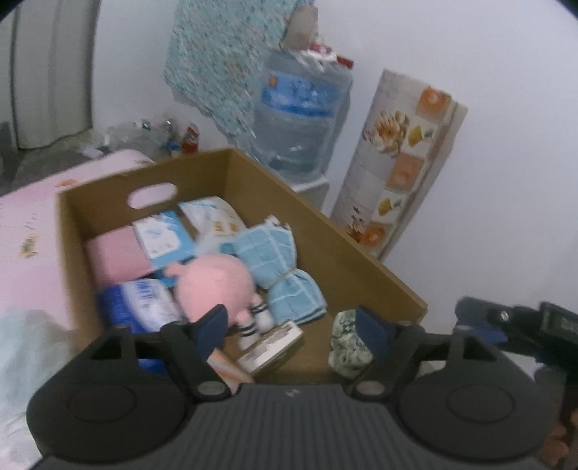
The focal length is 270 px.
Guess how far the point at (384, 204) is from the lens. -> 25.1in.
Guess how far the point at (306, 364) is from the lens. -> 11.2in.
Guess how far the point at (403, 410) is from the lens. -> 1.9in.
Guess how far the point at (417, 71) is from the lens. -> 21.7in.
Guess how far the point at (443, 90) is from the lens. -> 20.6in.
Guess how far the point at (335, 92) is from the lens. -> 25.8in.
